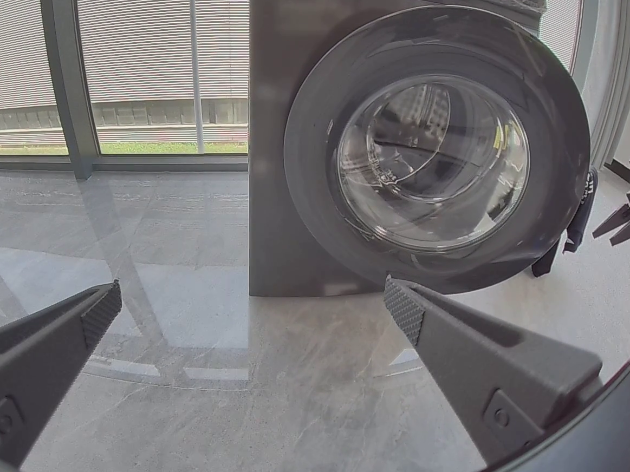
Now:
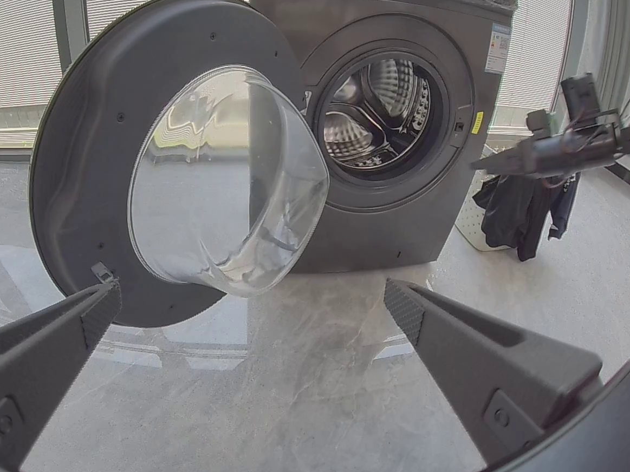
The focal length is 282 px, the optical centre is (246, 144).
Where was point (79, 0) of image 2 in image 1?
[70, 2]
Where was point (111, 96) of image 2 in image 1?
moved
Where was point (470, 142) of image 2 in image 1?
[492, 157]
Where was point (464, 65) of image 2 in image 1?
[490, 73]
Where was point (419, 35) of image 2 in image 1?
[443, 39]
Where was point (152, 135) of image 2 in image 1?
moved
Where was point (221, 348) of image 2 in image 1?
[220, 381]
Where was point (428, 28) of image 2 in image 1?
[453, 31]
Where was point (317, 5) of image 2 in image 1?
[330, 3]
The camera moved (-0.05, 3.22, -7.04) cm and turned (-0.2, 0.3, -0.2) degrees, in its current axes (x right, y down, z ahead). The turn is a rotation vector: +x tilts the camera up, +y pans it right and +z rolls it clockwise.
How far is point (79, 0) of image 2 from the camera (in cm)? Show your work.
Match in image 1: (70, 2)
Lens distortion: too large to triangulate
Estimated depth ≈ 108.1 cm
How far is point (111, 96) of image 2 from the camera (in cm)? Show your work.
Match in image 1: it moved, so can't triangulate
Estimated depth ≈ 21.3 cm
